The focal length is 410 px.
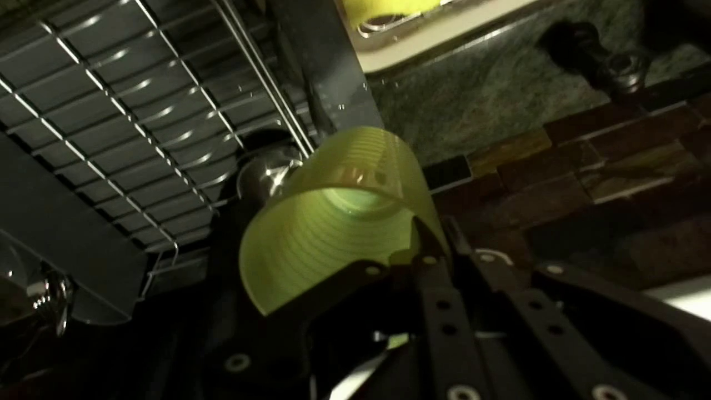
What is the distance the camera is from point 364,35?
1.587 ft

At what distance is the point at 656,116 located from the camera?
0.44m

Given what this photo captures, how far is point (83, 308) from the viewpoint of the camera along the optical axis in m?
0.47

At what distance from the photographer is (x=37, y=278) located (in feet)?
1.44

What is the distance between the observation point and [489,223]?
1.438 feet

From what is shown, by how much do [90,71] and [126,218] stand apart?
0.669 feet

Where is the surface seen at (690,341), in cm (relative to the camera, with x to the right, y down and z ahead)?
(7.4, 3.1, 9.2)

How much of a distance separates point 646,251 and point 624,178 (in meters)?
0.09

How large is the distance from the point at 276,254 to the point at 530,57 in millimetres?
394

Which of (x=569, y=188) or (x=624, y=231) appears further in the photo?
(x=569, y=188)

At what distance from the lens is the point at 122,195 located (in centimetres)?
50.8

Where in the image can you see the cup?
(389,153)

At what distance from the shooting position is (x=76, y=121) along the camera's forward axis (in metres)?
0.44

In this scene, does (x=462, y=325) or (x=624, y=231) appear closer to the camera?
(x=462, y=325)

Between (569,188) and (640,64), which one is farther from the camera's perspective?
(569,188)

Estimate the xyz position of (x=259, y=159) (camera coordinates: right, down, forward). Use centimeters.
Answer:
(-10.3, -4.4, 42.7)

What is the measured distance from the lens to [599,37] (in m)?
0.43

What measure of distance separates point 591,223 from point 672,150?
114mm
